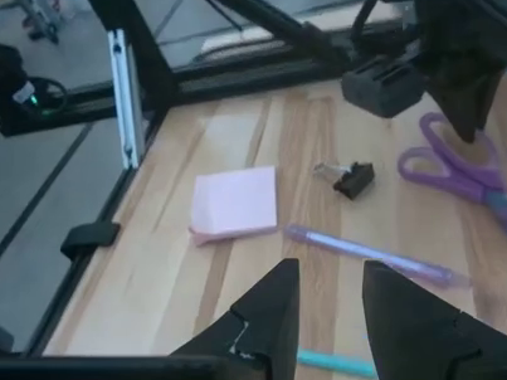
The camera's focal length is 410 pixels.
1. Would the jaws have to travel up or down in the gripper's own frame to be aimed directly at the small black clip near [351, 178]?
down
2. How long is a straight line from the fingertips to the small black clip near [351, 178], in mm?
234
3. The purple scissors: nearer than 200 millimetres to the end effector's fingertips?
Nope
